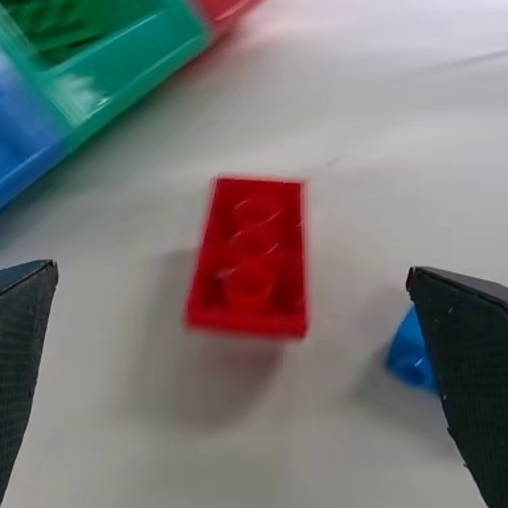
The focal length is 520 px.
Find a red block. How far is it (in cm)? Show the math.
Pixel: (252, 257)
Edges: (199, 253), (306, 261)
Apparent span = √((306 − 199)² + (261 − 253)²) = 107 px
True span ≈ 3.0 cm
Depth = focal length × true span ÷ apparent span = 520 × 3.0 ÷ 107 = 14.6 cm
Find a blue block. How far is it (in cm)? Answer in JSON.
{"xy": [409, 347], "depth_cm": 13.5}
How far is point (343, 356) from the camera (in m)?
0.149
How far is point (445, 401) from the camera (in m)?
0.089
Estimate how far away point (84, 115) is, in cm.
19.7
